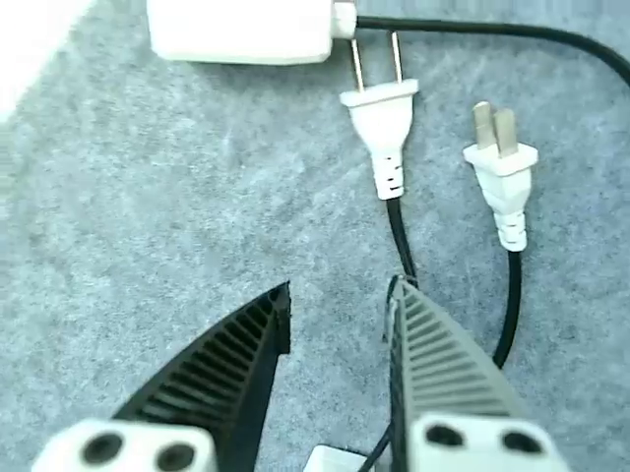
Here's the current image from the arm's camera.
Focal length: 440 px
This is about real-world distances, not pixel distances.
The spot at 35,375 and the spot at 194,53 are 16.3 cm apart.
Between the spot at 271,184 and the spot at 40,423, the one closer to the camera is the spot at 271,184.
The spot at 172,184 has a depth from the camera of 16.2 cm.
